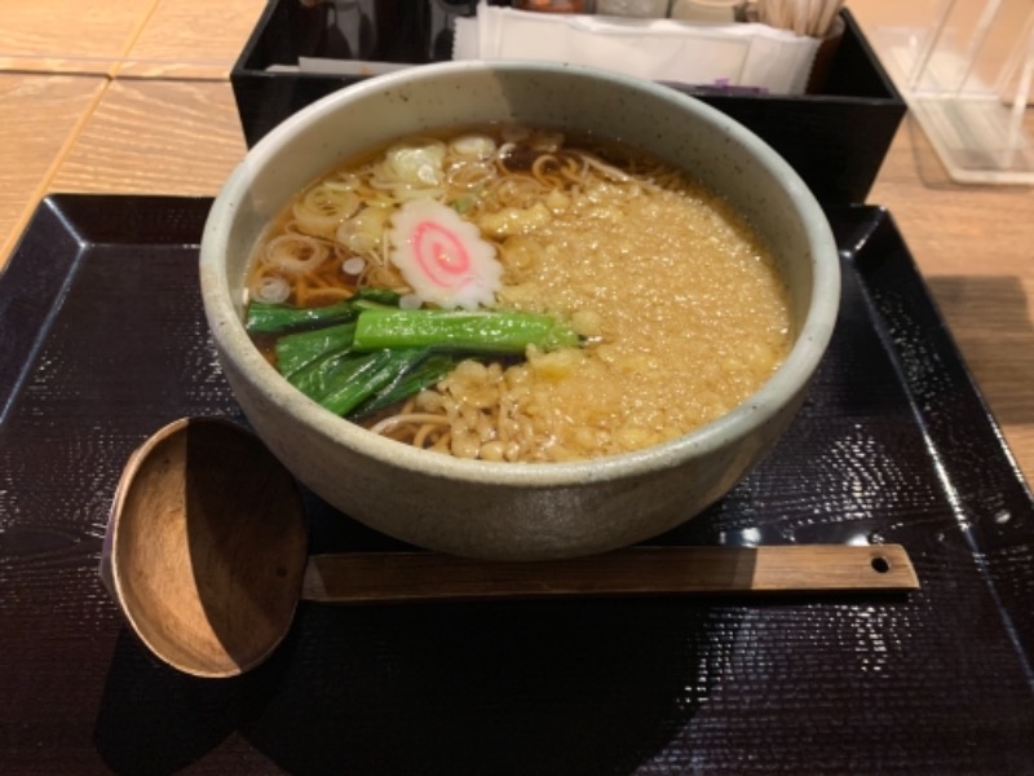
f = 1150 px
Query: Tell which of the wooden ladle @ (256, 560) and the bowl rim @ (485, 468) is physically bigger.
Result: wooden ladle
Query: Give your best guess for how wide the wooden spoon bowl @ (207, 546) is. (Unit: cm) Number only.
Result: 7.6
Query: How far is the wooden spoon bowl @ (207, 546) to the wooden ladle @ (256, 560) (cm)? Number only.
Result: 1.5
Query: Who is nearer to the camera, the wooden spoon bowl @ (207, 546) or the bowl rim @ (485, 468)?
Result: bowl rim
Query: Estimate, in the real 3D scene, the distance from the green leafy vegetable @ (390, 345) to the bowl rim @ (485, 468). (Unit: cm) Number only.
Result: 8.9
